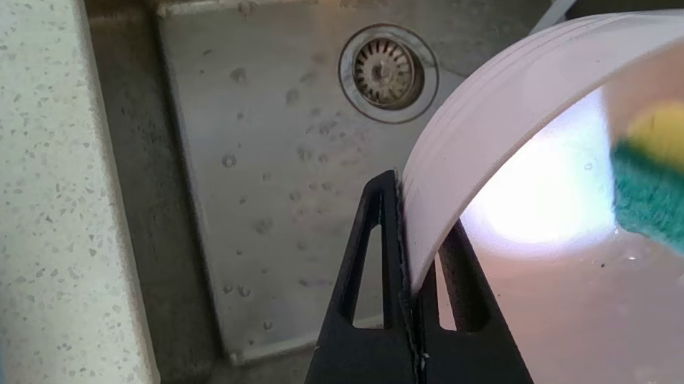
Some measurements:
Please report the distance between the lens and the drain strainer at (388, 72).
About 0.532 meters
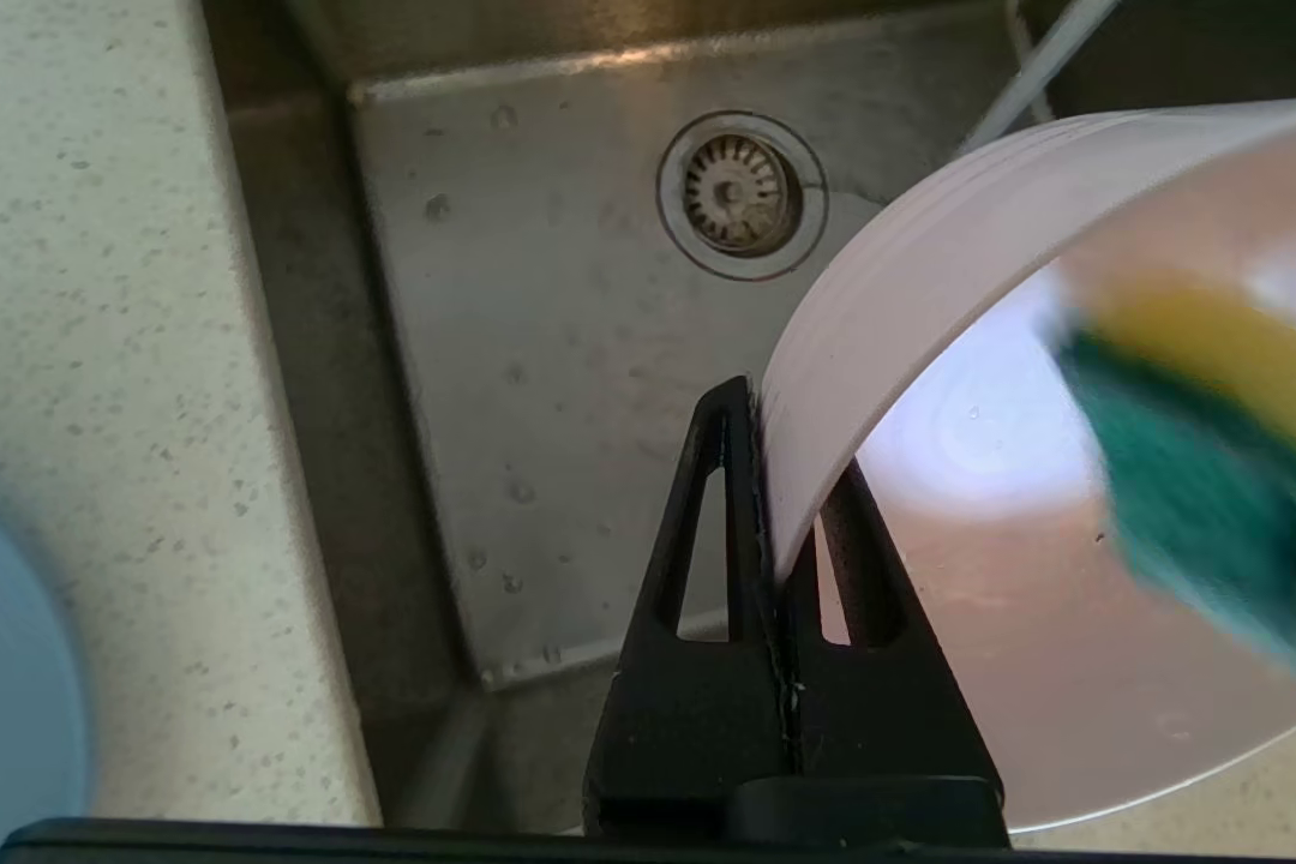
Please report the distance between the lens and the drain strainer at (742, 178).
About 0.523 meters
